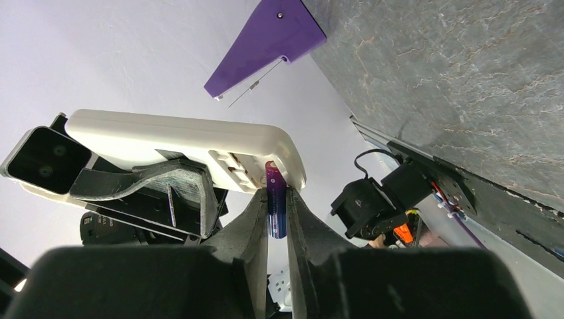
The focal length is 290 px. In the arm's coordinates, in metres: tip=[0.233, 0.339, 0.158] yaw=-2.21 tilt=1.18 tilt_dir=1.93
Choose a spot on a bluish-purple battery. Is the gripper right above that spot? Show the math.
Bluish-purple battery: pixel (275, 179)
Where the gripper would land: (534, 4)
Gap right in the picture ≈ -0.009 m
Gap up in the picture ≈ 0.010 m, ignoring height (the point only appears below the landing spot because of the viewpoint)
Picture right, in the arm's axes = (cos(yaw), sin(yaw)) = (cos(-2.21), sin(-2.21)) = (-0.597, -0.803)
Picture up, in the arm's axes = (-sin(yaw), cos(yaw)) = (0.803, -0.597)
Move = gap right · picture right + gap up · picture up = -0.009 · (-0.597, -0.803) + 0.010 · (0.803, -0.597) = (0.013, 0.001) m
Target = tip + move = (0.233, 0.339) + (0.013, 0.001) = (0.246, 0.340) m
Distance to move = √(0.013² + 0.001²) = 0.013 m
Lined up (within 0.02 m)? 0.013 < 0.02, so yes
